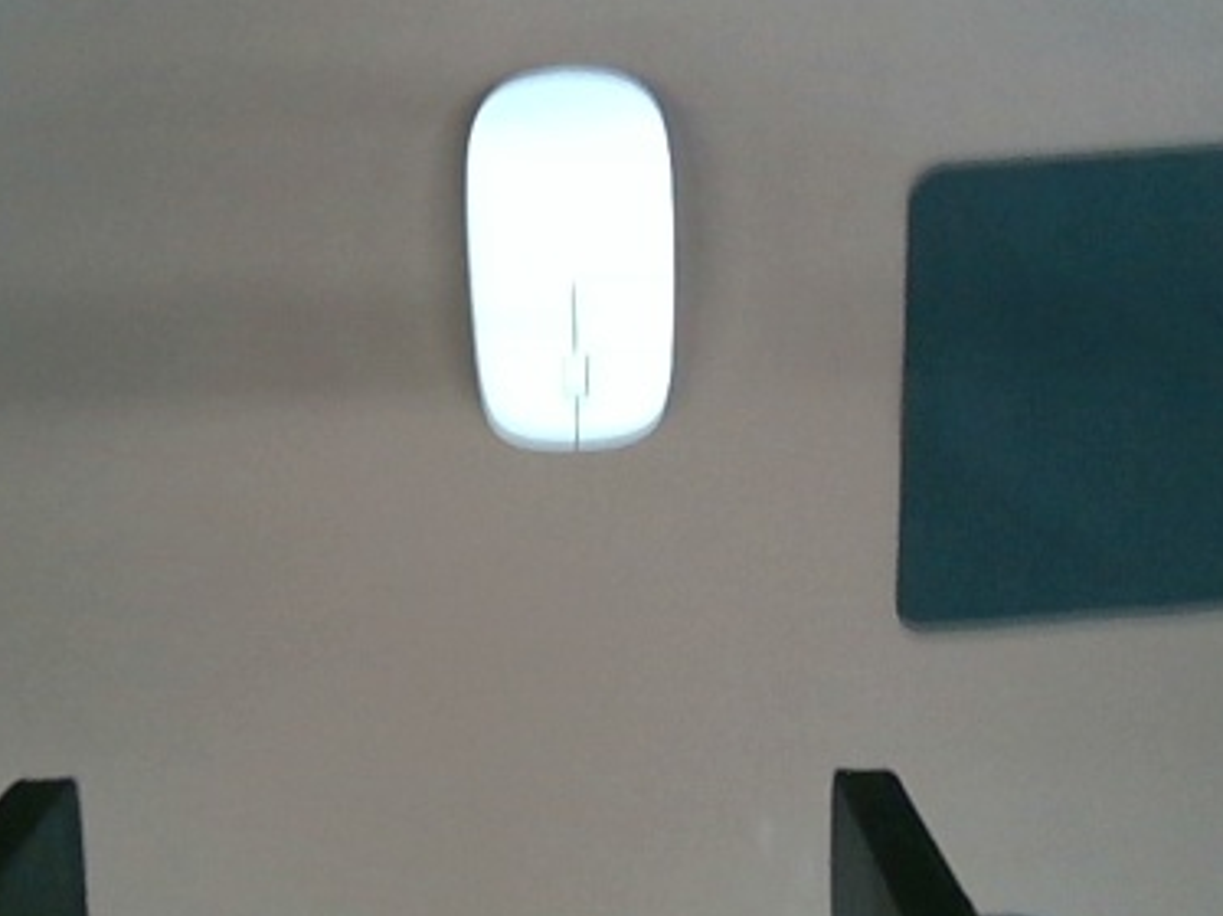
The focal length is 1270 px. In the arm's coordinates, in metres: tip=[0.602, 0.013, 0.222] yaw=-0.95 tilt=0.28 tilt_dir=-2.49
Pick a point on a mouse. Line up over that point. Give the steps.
Mouse: pixel (570, 256)
Spot straight below the gripper: (499, 263)
Gap right in the image ≈ 0.021 m
Gap up in the image ≈ 0.001 m
Image right, in the arm's axes = (cos(yaw), sin(yaw)) = (cos(-0.95), sin(-0.95)) = (0.582, -0.813)
Image up, in the arm's axes = (-sin(yaw), cos(yaw)) = (0.813, 0.582)
Move = gap right × image right + gap up × image up = 0.021 × (0.582, -0.813) + 0.001 × (0.813, 0.582) = (0.013, -0.016) m
Goal = tip + move = (0.602, 0.013) + (0.013, -0.016) = (0.615, -0.003) m
Length of the move = √(0.013² + (-0.016)²) = 0.021 m
Already lined up (within 0.02 m)? 0.021 ≥ 0.02, so no
